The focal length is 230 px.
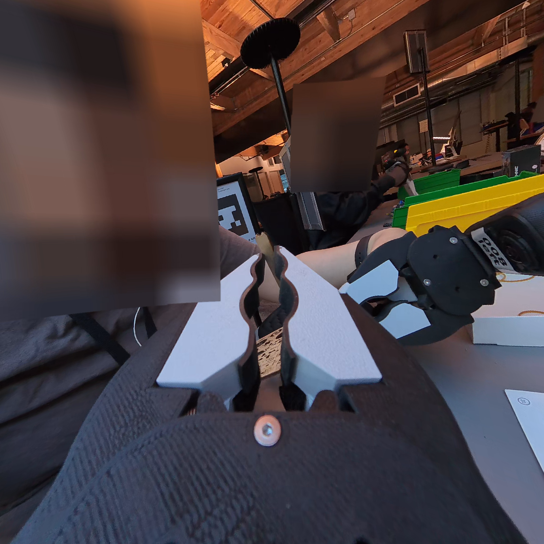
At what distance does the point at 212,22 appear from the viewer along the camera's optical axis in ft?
10.280

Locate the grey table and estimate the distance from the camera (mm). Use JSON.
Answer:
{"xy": [480, 415], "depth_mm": 180}

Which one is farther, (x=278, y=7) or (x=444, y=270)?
(x=278, y=7)

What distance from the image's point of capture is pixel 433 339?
18.5 cm

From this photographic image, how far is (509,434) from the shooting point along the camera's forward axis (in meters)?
0.164

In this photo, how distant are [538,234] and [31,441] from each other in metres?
0.435

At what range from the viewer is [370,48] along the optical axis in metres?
3.920

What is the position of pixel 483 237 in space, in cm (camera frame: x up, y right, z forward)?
(2.6, 15.4, 16.7)

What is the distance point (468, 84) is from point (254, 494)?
304.29 inches

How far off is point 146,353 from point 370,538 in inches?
2.68

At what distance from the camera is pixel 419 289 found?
19.8 centimetres

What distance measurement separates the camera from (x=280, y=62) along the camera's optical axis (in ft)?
14.325

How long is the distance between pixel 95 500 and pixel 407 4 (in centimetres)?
563.6

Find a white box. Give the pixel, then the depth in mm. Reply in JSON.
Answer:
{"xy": [515, 329], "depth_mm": 223}

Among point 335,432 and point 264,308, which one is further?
point 264,308

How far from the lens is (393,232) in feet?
0.888

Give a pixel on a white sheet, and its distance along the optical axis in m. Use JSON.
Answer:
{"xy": [529, 427], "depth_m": 0.164}

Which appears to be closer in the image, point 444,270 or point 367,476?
point 367,476

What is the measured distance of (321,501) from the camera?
41 mm

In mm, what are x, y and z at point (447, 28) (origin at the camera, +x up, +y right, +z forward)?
(3595, 2594, 3373)
